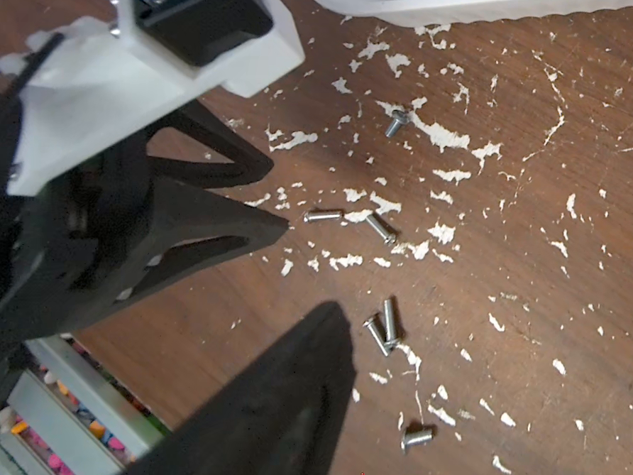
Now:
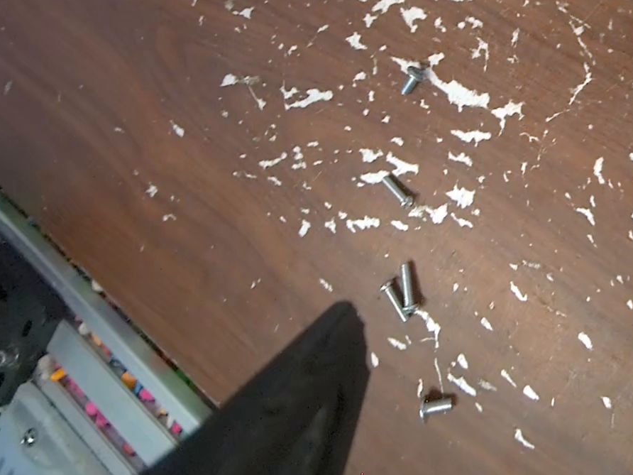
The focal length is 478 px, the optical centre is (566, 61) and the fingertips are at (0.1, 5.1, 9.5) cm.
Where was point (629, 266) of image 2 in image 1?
[599, 295]
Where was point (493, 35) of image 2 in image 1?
[473, 81]
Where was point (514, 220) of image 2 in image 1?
[492, 254]
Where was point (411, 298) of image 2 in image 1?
[392, 333]
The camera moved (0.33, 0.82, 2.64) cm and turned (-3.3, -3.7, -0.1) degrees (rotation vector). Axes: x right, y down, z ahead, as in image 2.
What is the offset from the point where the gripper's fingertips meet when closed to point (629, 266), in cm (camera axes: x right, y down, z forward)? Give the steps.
In image 1: (599, 295)
Lens distortion: small
With the camera's turn undone = (599, 295) rotated by (3.3, 3.7, 0.1) degrees = (629, 263)
Parallax in y = 263 - 266 = -3 px, too small to triangulate
Estimated depth ≈ 24.0 cm
Right of the camera ≈ 3.1 cm
Down from the camera ≈ 9.6 cm
Offset = (right, down, depth) - fingertips = (3.1, 9.6, 24.0) - (0.1, 5.1, 9.5) = (3.0, 4.5, 14.5) cm
Between the fingers? no
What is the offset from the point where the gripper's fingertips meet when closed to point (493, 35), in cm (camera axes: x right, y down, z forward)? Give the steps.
In image 1: (473, 81)
Lens distortion: small, but non-square pixels can throw off triangulation
Estimated depth ≈ 27.6 cm
Right of the camera = (x - centre x) * depth / focal length = (493 - 566) * 27.6 / 478 = -4.2 cm
Down from the camera = (y - centre y) * depth / focal length = (35 - 61) * 27.6 / 478 = -1.5 cm
Offset = (right, down, depth) - fingertips = (-4.2, -1.5, 27.6) - (0.1, 5.1, 9.5) = (-4.3, -6.6, 18.1) cm
Between the fingers? no
